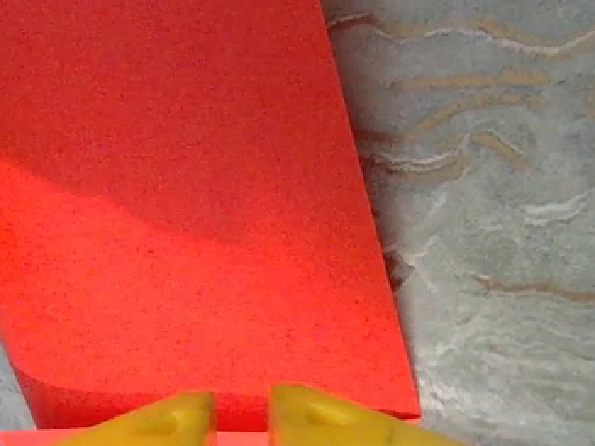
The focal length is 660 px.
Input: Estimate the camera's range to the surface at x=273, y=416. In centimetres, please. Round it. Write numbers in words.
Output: eight centimetres
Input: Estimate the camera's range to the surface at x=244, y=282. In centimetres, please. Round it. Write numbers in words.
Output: twelve centimetres
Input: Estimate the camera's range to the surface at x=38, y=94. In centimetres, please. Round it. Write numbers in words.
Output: twelve centimetres
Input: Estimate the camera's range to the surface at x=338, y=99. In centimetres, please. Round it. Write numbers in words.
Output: ten centimetres
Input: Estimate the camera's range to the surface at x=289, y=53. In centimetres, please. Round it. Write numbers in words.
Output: ten centimetres
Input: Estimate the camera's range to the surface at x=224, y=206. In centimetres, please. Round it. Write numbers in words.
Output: twelve centimetres
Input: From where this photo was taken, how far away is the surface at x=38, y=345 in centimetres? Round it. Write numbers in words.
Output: fourteen centimetres
